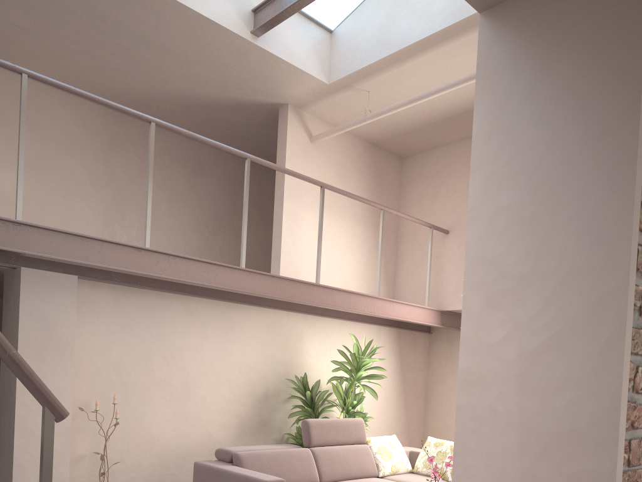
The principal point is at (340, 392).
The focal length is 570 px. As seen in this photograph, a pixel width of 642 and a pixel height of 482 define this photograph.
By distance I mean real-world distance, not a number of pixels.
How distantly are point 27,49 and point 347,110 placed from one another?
314 centimetres

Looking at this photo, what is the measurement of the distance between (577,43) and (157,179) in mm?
6603

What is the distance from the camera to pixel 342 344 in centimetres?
620

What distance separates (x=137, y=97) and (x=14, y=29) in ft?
4.37

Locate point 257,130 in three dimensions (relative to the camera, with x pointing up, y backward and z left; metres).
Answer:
(3.15, -6.82, 0.99)

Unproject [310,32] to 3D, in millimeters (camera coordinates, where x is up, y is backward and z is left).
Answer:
(3462, -5470, 285)

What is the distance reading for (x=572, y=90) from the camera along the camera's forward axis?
1210 mm

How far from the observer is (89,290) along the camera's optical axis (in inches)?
184

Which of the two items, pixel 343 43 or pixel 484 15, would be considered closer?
pixel 484 15

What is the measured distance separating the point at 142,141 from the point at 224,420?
144 inches

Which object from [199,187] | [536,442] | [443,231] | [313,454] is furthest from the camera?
[199,187]

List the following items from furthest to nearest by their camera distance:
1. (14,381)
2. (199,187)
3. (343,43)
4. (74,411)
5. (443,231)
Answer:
(199,187) > (443,231) > (343,43) > (74,411) > (14,381)

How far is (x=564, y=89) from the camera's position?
122cm

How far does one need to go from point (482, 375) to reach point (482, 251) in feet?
0.97

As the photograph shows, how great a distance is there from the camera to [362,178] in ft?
22.8

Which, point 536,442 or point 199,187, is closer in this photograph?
point 536,442

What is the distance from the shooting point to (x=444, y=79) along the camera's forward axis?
5455 mm

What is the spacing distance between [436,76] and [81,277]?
375cm

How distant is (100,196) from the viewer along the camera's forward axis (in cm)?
646

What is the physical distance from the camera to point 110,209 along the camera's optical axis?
6.54 meters

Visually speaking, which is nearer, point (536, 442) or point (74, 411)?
point (536, 442)

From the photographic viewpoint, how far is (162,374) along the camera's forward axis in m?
5.16

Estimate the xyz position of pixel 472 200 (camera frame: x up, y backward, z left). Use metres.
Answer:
(0.47, -1.38, -0.32)
